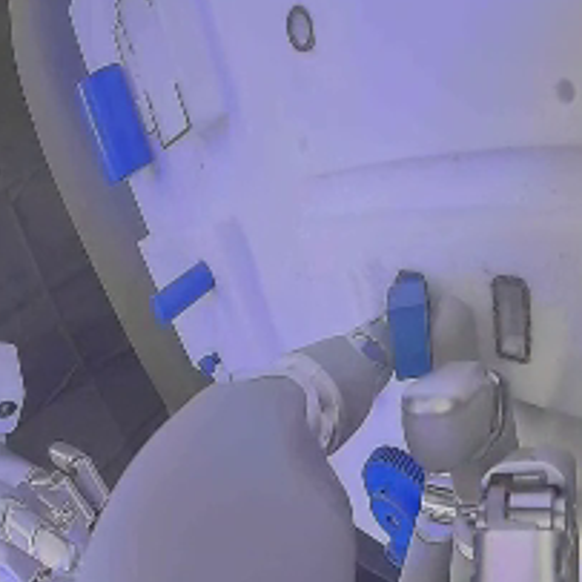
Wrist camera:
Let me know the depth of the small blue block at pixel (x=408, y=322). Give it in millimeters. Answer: 113 millimeters.
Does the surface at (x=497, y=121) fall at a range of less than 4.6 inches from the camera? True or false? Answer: True.
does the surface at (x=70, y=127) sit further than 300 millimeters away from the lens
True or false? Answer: True.
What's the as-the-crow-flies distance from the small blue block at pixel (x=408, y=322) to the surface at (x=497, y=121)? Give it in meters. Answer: 0.053 meters.
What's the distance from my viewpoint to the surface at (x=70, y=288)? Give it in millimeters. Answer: 1024 millimeters.
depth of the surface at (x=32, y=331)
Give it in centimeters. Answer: 94.8 centimeters.
